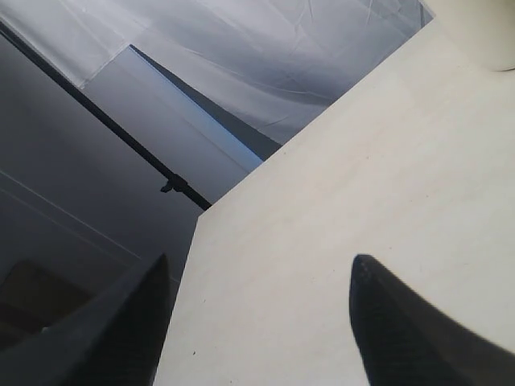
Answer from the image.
What's the approach distance from the fingertips to the cream bin at column 483, row 33? Measure in cm. Roughly is fine. Answer in JSON. -> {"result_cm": 30}
What two moves in the plane at right angles to the fingers would put the TCP in line with the cream bin at column 483, row 33? Measure in cm. Roughly is fine. Answer in JSON. Count right and down as positive. -> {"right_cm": 21, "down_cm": -6}
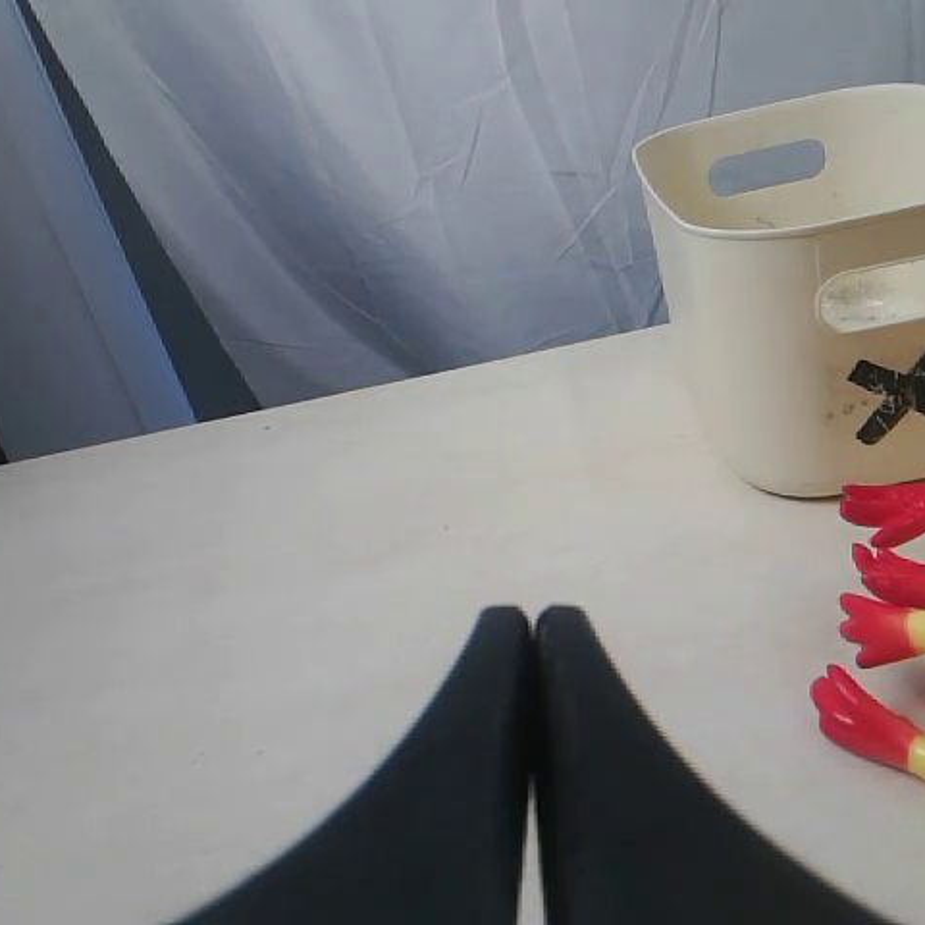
What's the approach distance from the fingertips to the red chicken feet at column 900, row 509? Measure in cm. Roughly is fine. Answer in JSON. -> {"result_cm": 20}
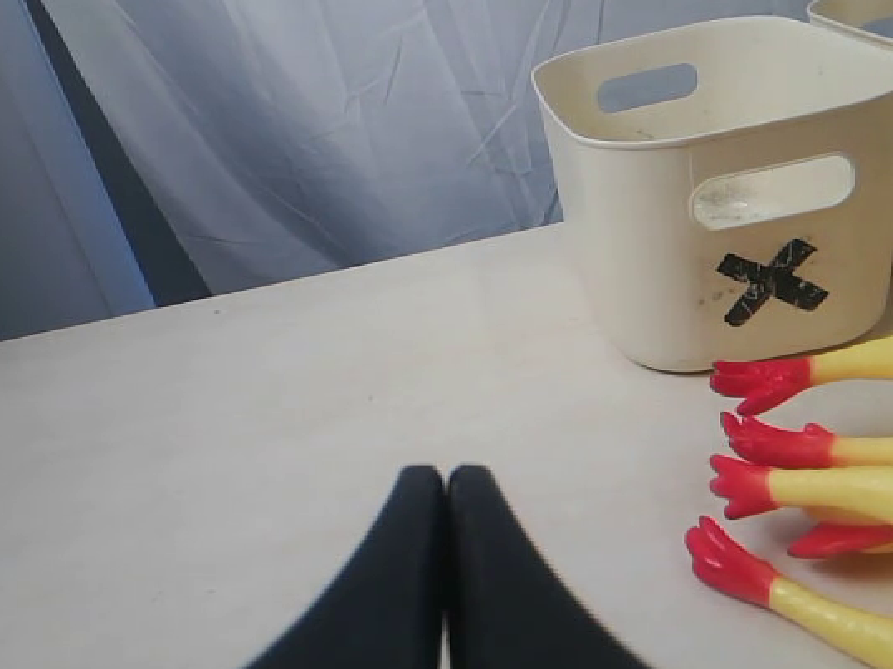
What's the approach distance from the fingertips to the red feet at column 757, row 384? Measure in cm. Roughly is fine. Answer in JSON. -> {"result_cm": 20}
